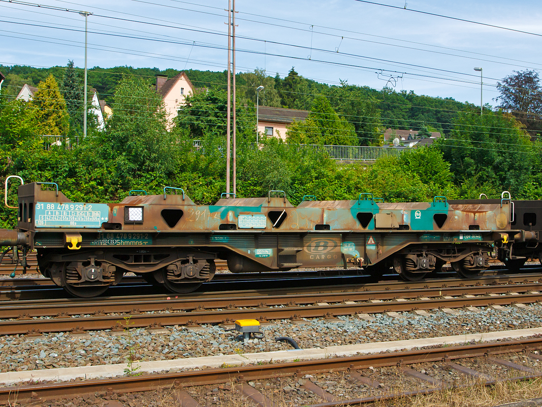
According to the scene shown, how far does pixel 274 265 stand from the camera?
11219 mm

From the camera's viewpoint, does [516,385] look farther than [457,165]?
No

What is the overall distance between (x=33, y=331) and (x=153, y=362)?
270cm

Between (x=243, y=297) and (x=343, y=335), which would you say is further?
(x=243, y=297)

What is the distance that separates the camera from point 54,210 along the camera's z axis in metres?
9.24

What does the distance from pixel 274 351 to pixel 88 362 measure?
2669mm

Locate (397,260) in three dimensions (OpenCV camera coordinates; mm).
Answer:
(3538, 1597, 12889)

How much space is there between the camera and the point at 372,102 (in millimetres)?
58588

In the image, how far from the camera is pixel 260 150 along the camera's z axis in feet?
94.2

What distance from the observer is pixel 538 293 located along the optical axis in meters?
11.5

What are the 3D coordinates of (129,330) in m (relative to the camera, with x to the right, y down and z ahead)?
(-2.44, 2.18, 7.94)

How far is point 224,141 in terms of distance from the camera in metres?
27.6

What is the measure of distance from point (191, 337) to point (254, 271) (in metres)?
3.65

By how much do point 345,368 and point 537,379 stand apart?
2386mm

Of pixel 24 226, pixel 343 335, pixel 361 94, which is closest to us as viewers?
pixel 343 335

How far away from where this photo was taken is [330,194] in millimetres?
26912

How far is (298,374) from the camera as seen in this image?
5925 mm

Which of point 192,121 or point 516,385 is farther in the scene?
point 192,121

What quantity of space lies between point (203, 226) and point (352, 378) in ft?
17.6

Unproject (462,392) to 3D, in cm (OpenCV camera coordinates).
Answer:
(223, 219, 536)

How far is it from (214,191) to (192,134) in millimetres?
14989

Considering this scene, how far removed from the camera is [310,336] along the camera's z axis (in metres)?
7.96

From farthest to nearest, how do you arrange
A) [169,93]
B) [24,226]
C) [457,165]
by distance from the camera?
[169,93], [457,165], [24,226]
